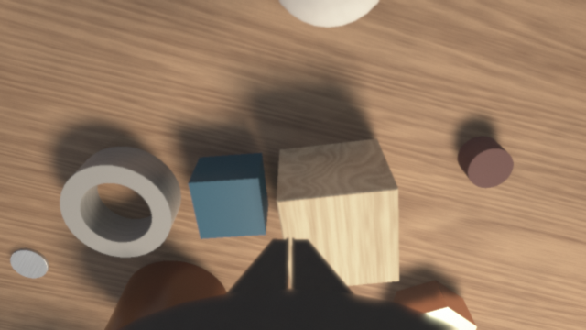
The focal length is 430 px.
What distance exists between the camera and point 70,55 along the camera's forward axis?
0.584ft

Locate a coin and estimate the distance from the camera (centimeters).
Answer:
[29,263], 22.7 centimeters

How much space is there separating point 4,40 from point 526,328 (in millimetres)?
306

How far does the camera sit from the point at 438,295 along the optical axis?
225 mm

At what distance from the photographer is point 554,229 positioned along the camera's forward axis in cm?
21.9

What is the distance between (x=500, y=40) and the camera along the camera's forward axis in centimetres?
17.5

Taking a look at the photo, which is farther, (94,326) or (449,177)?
(94,326)

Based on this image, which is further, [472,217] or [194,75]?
[472,217]

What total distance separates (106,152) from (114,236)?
4.0cm

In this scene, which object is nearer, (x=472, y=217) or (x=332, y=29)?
(x=332, y=29)

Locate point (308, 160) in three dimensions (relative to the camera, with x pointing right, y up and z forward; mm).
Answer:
(7, 2, 184)

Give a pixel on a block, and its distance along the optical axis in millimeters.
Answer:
(341,208), 159 millimeters

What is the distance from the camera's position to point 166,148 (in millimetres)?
198

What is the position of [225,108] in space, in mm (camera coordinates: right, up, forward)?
(-30, 25, 189)

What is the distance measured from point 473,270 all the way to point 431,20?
137 mm

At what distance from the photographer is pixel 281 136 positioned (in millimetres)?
195

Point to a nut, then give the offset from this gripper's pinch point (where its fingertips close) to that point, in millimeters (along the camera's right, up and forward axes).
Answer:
(437, 303), offset (75, -48, 97)

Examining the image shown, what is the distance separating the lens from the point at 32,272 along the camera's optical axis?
9.04 inches

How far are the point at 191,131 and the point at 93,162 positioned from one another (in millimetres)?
44

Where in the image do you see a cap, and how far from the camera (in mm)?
(485, 161), 185 mm

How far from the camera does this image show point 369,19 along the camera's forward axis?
0.563 ft
